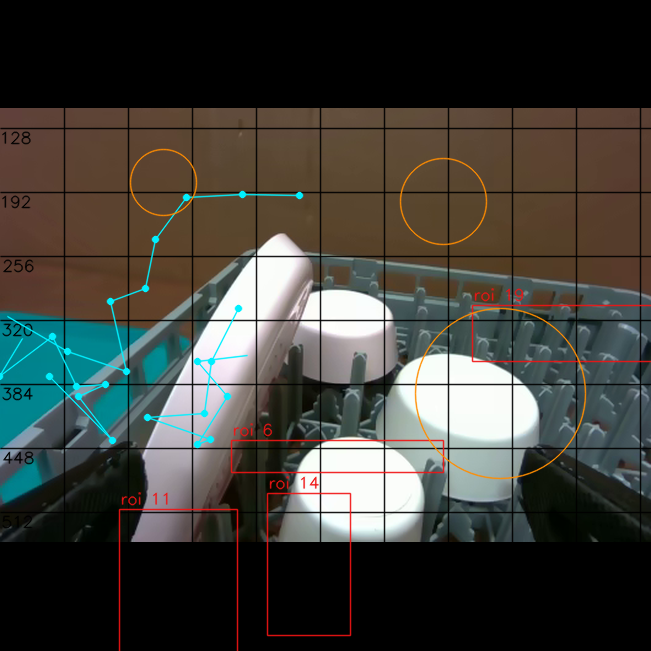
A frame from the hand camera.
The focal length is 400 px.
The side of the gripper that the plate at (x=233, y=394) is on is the left.
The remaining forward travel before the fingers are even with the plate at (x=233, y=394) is 4.3 centimeters.
